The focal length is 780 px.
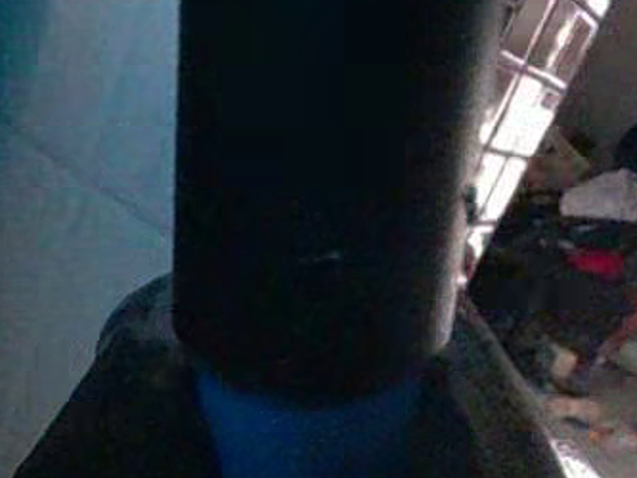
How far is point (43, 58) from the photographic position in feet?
1.981

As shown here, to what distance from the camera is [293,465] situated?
0.206 ft

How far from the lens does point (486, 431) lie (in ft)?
0.207

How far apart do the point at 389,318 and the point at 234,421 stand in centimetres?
1.5

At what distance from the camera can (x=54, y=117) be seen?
1.972 feet

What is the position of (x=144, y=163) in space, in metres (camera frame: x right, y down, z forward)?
(-0.125, -0.054, 0.549)

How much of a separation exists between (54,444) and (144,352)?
1.2 centimetres

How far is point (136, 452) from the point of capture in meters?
0.059

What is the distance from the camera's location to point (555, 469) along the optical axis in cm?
6.3

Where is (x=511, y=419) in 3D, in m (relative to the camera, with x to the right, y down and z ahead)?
(0.016, 0.015, 0.065)

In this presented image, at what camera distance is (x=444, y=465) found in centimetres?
6.4

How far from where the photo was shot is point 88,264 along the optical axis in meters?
0.587

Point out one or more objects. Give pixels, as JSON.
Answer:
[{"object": "broom handle", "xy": [318, 106]}]

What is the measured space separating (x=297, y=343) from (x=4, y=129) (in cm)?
64.6

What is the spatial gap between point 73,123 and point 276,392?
1.868ft
